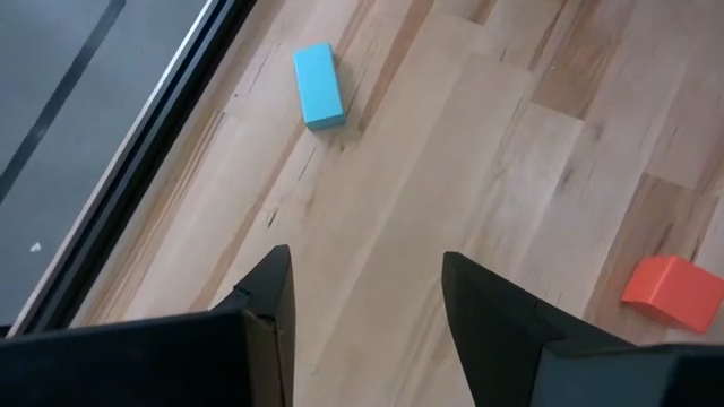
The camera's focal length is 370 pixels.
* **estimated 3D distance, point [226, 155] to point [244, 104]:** 4.3 centimeters
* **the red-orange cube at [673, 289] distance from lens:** 18.7 centimeters
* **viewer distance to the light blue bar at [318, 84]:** 26.4 centimeters
